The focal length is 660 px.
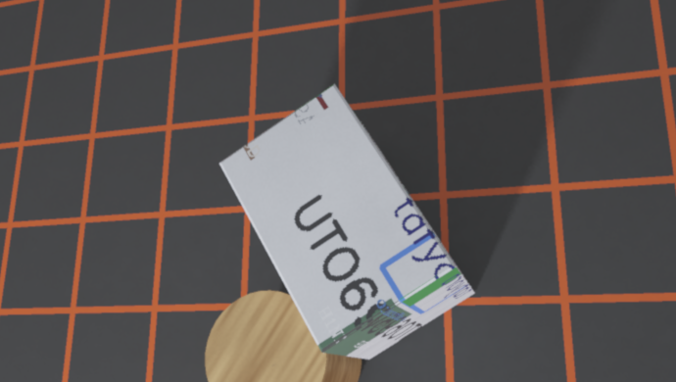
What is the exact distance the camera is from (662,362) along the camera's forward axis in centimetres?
22.5

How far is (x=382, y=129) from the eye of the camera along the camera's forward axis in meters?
0.276

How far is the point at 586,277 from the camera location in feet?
0.783

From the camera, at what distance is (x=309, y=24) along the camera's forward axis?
0.985 feet

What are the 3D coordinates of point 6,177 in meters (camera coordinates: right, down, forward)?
(-0.165, -0.007, 0.326)

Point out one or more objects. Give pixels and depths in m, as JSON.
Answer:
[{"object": "box", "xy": [343, 230], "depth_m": 0.204}, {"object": "cylinder", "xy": [274, 363], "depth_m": 0.216}]

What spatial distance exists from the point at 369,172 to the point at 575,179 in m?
0.089

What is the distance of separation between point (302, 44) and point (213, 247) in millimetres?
99

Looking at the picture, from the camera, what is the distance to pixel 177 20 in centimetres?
32.2

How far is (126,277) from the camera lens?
11.48 inches

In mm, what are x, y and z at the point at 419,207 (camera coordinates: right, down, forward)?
(32, 6, 263)

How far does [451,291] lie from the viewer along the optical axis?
220mm

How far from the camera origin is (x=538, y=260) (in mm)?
245

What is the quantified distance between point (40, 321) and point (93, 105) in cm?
10.5

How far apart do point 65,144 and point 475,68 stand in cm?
19.7
